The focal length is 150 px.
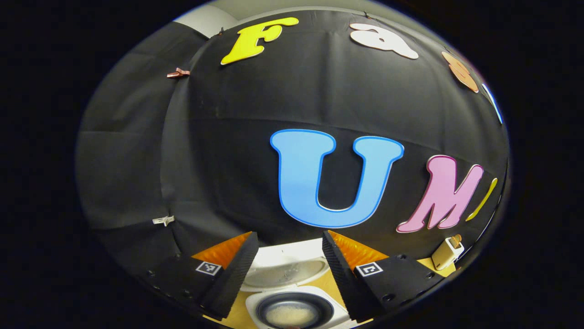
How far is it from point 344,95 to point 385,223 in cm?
43.1

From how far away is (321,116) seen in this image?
0.330 meters

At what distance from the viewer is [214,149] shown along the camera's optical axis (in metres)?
0.458

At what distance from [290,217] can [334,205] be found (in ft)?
0.501

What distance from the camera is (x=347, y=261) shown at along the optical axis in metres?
0.080

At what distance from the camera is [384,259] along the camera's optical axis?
0.063 meters

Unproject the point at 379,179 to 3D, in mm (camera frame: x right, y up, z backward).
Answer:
(226, -31, -326)

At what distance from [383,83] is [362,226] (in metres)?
0.470

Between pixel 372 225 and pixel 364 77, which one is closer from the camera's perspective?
pixel 364 77

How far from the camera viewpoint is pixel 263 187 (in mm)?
443

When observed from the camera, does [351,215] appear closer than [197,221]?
Yes

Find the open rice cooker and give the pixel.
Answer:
(292,301)

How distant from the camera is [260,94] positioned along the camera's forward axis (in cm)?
36.0

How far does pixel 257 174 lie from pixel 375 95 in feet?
1.359

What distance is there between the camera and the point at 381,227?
36.8 centimetres

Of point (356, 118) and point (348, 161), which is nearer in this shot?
point (356, 118)

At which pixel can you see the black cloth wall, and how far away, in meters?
(228, 151), 0.442 meters

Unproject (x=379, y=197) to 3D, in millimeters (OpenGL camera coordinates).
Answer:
(239, -86, -339)

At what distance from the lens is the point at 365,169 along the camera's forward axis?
0.332 metres
